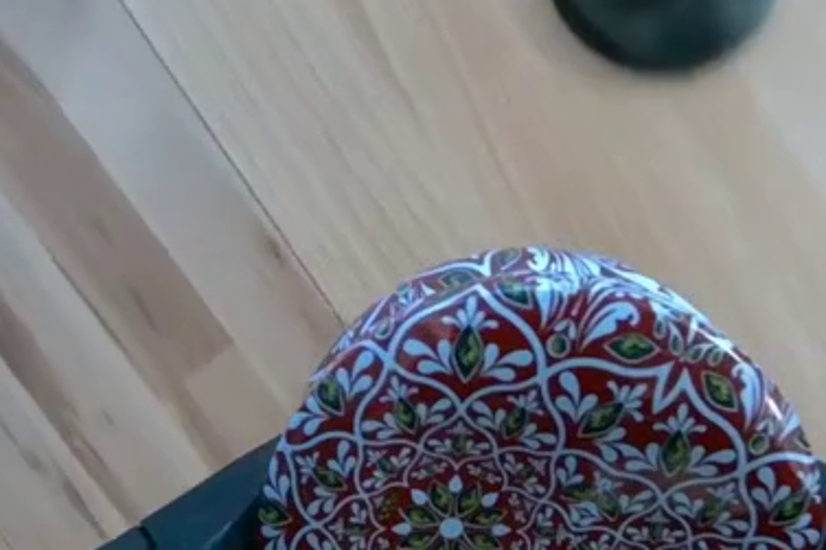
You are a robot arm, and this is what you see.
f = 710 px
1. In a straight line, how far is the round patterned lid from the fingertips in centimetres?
3.8
